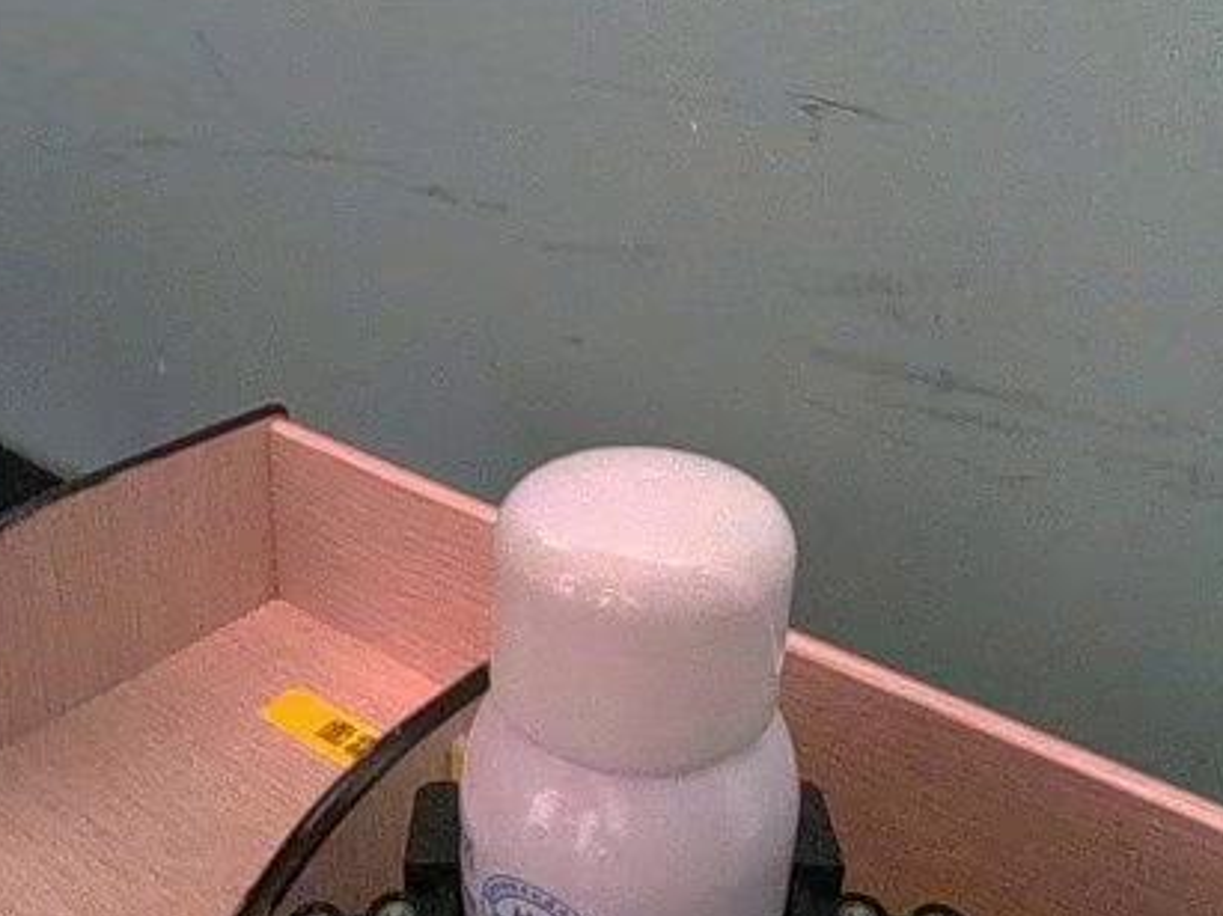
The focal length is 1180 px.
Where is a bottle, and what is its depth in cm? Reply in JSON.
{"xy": [632, 759], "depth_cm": 12.2}
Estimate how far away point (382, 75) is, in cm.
35.4
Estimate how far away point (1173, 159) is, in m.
0.235
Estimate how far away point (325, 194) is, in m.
0.388
